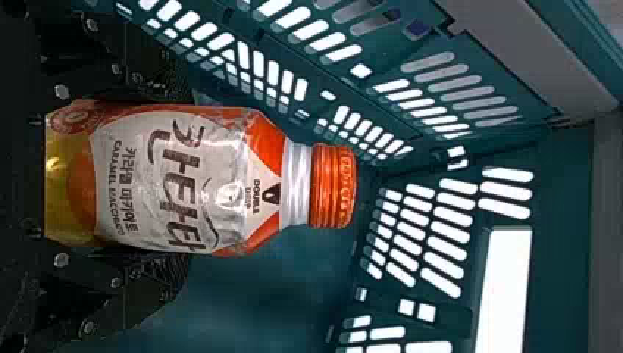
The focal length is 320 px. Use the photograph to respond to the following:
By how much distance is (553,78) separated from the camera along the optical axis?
17.9 centimetres

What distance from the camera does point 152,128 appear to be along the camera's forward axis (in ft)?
0.438

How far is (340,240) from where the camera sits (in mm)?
356

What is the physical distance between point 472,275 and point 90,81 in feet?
0.831

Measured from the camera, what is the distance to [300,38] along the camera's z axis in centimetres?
21.9

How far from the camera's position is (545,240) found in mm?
193

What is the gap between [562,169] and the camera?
0.661ft

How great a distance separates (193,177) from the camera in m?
0.127

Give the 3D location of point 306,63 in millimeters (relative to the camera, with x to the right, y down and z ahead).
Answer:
(-4, -84, 239)

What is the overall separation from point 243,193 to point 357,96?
163 mm

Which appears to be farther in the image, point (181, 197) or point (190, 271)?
point (190, 271)

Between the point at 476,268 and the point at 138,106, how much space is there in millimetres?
238

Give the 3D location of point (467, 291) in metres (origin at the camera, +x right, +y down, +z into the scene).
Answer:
(0.113, 0.085, 0.229)

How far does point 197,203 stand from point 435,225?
218 mm

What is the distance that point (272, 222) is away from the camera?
0.446 feet

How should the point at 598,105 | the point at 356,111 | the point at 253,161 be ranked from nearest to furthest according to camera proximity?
the point at 253,161, the point at 598,105, the point at 356,111

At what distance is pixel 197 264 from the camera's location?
0.955 ft

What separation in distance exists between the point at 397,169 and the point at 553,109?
0.168 meters

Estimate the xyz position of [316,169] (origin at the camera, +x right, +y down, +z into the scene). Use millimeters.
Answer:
(2, -2, 138)

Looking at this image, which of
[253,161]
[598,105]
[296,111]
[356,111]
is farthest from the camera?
[296,111]

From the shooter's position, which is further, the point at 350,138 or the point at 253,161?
the point at 350,138

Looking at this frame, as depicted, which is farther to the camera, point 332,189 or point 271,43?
point 271,43

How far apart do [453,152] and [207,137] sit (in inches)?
9.14
